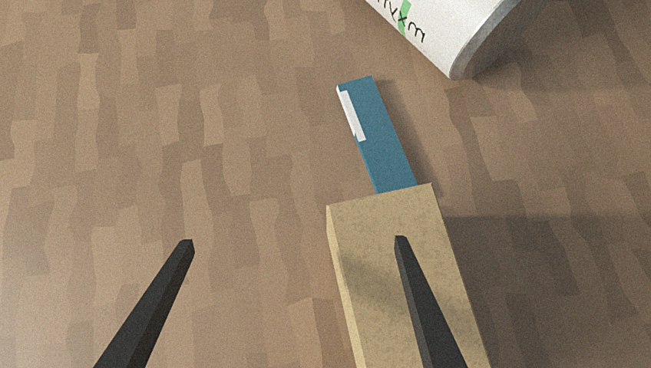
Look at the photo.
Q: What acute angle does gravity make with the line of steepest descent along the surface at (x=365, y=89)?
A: 90°
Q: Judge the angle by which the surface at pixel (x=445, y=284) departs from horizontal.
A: 0°
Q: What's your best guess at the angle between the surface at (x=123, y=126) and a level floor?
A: 0°
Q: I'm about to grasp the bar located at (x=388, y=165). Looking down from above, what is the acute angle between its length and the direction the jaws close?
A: 73°
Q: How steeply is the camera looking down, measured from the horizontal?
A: 72°
